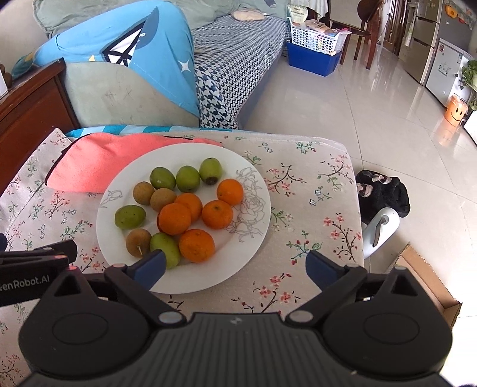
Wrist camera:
Query: The small orange at (174, 219): how wide? In inches, please.
Result: That'd be about 1.3 inches.
